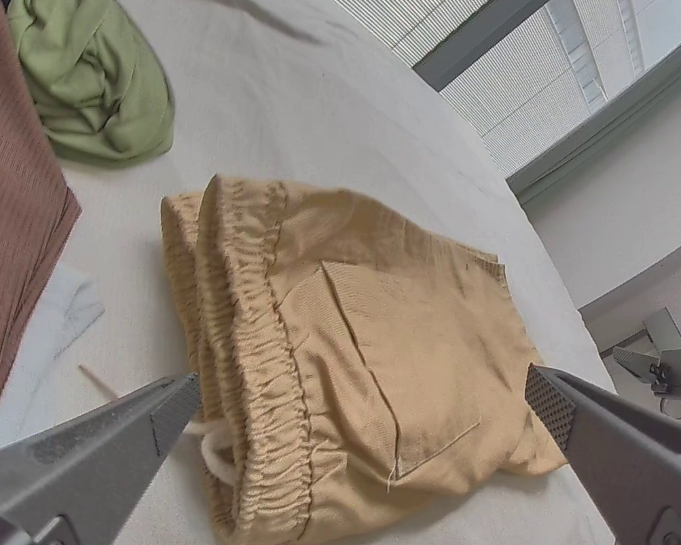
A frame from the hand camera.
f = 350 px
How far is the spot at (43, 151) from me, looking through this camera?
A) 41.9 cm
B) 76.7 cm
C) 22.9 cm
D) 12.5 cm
D)
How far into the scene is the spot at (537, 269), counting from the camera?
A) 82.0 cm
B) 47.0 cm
A)
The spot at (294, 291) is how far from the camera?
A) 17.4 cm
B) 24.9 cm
A)
